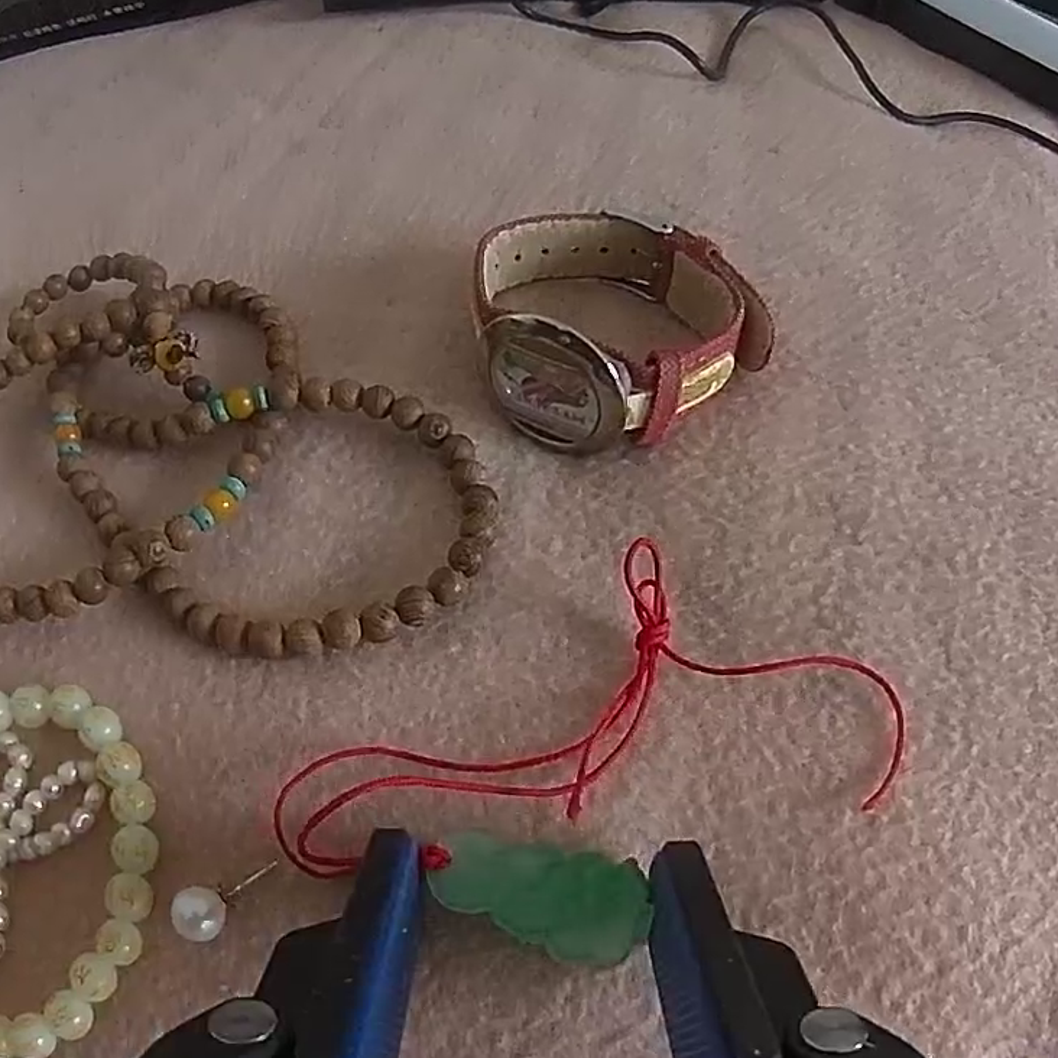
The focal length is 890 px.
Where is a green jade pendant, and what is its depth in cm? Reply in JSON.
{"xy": [542, 895], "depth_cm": 12.0}
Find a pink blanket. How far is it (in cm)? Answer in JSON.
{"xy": [1021, 562], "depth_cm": 15.7}
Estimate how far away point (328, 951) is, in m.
0.091
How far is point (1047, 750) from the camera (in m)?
0.137
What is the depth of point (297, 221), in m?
0.208
